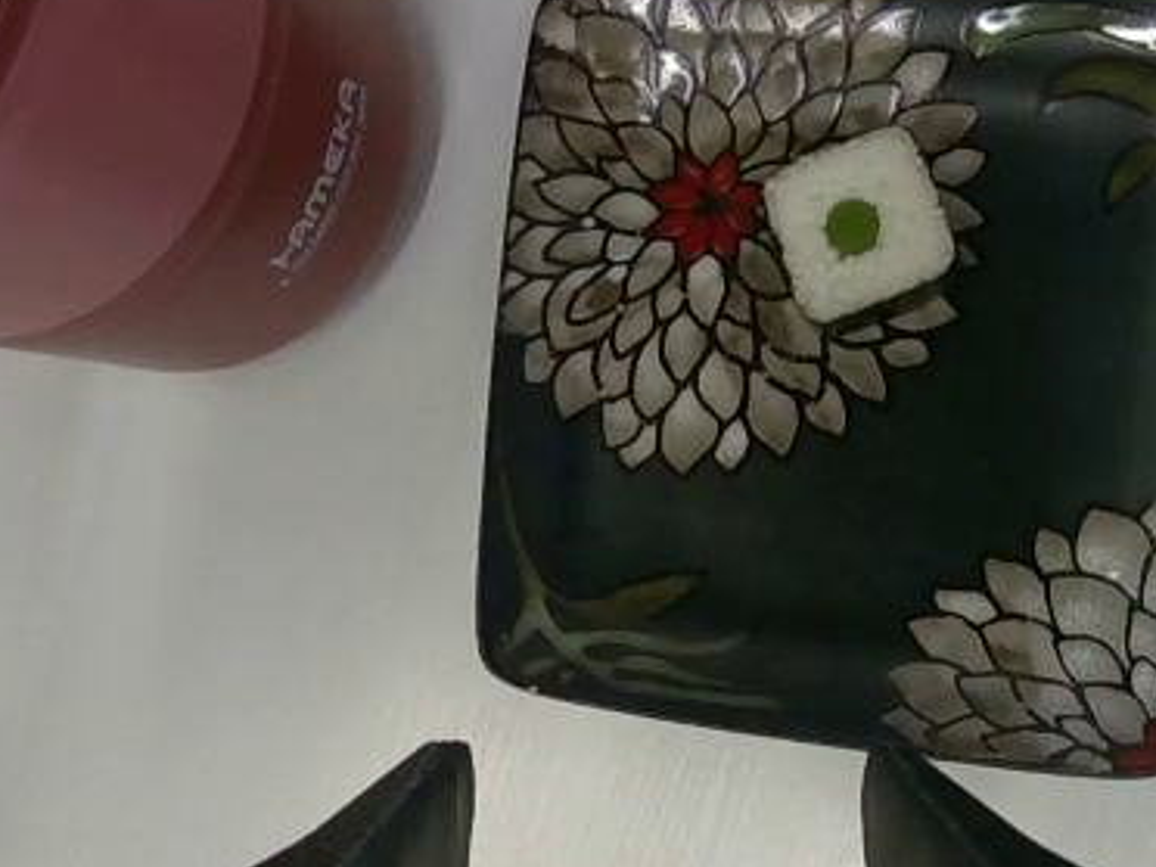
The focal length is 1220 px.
1. Size comparison in the real world: which is bigger, the black flower-patterned plate at column 936, row 523 or the small white square?
black flower-patterned plate
2. Which way in the image, up or down, should the robot move the small white square to put it at the black flower-patterned plate at column 936, row 523?
down
3. To place the small white square at the horizontal centre of the image, should we move it left or right?
left
